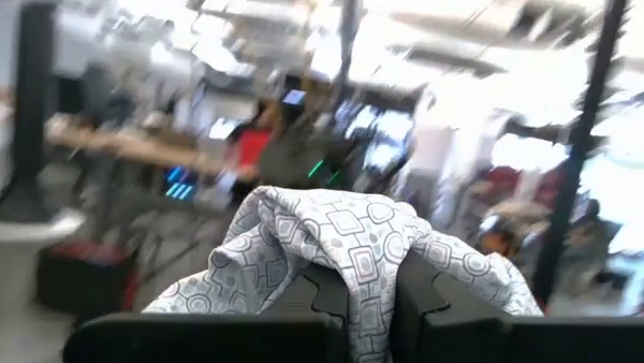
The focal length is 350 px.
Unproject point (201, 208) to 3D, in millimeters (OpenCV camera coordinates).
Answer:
(-832, 190, 2399)

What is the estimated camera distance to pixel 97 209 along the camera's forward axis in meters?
2.28

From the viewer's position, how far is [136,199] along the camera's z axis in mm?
2395

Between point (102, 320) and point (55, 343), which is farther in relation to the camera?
point (55, 343)

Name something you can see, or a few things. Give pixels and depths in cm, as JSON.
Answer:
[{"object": "light blue garment", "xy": [369, 252], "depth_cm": 8.0}]

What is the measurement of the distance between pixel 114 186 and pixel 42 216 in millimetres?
822

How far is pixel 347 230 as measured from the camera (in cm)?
8.5

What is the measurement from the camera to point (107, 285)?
192.5cm

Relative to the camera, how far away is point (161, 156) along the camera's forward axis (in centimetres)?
220.7

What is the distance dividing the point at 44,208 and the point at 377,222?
1908mm

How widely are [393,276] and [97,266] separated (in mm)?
2280

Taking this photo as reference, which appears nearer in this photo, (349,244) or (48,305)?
(349,244)

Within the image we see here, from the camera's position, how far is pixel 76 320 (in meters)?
1.93

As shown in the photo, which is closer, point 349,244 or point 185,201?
point 349,244

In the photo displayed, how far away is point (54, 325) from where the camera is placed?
72.22 inches

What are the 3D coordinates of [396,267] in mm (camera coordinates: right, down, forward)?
(17, 19, 77)

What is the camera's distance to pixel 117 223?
237.0cm

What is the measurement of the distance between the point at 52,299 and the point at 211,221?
0.97 metres
